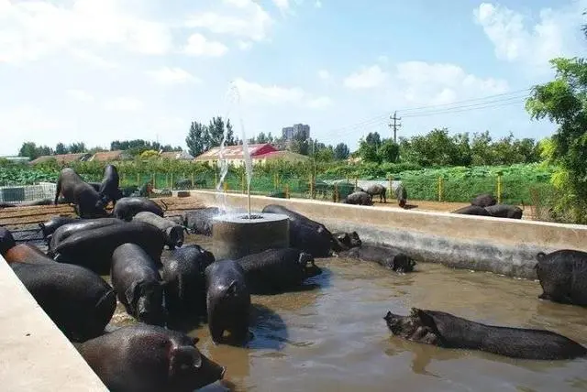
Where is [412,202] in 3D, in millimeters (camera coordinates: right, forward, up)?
(5416, 25188, -314)

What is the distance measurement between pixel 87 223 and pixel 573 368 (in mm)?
9768

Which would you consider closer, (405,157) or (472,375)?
(472,375)

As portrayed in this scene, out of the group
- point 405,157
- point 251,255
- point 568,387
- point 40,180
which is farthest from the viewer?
point 405,157

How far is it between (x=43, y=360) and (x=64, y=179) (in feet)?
52.5

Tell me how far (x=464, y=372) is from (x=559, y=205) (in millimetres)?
9742

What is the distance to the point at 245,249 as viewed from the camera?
1094cm

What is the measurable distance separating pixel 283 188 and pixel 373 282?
18.9 meters

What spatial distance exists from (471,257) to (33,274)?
27.8 ft

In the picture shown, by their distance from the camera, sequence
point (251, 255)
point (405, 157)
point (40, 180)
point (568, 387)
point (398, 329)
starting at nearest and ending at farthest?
point (568, 387) → point (398, 329) → point (251, 255) → point (40, 180) → point (405, 157)

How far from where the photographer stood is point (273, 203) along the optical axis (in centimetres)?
1755

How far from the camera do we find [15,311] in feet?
15.2

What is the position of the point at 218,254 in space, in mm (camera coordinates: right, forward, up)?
(-1536, 11352, -1197)

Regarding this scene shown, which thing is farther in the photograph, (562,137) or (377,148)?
(377,148)

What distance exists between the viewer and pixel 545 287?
9.05 meters

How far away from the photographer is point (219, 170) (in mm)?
41875

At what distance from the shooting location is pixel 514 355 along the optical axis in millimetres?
6316

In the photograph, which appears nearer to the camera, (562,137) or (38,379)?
(38,379)

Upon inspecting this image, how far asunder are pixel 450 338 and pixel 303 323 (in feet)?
6.99

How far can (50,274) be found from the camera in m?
6.75

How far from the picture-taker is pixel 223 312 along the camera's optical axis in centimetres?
686

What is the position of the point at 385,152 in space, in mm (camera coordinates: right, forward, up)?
(8777, 52594, 4148)

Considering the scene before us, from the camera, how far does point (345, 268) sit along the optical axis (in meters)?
11.7
